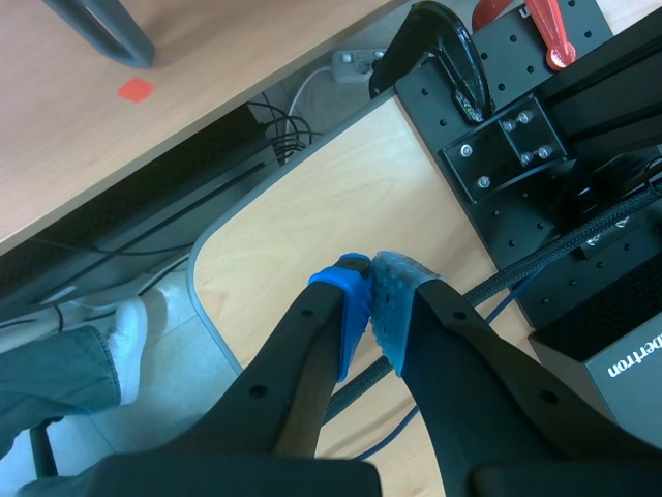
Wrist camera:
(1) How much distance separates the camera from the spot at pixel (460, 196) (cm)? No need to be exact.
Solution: about 35 cm
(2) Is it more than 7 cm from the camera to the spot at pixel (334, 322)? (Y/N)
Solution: Y
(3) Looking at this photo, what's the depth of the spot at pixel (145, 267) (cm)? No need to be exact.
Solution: about 87 cm
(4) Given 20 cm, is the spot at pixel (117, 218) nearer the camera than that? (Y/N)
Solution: N
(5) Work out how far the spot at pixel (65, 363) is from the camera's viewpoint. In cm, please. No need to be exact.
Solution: about 79 cm
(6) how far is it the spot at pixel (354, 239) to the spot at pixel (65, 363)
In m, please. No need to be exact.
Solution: about 0.74 m
